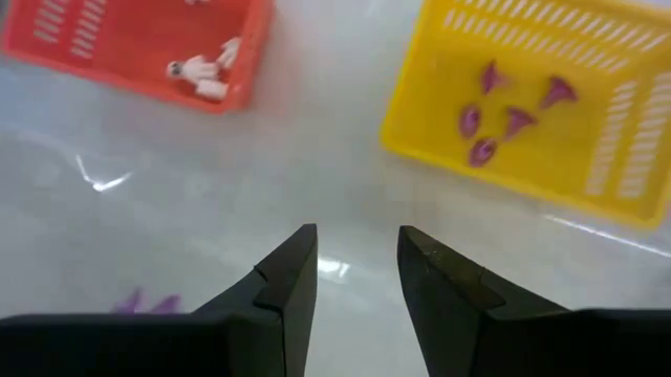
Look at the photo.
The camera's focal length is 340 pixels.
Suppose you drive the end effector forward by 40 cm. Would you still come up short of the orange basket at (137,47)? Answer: No.
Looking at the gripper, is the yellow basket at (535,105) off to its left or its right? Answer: Right.
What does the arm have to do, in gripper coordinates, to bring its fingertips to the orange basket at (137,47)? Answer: Left by 16.1 cm / up by 6.4 cm / forward by 18.5 cm.
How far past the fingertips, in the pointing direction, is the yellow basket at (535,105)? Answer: 14.4 cm.
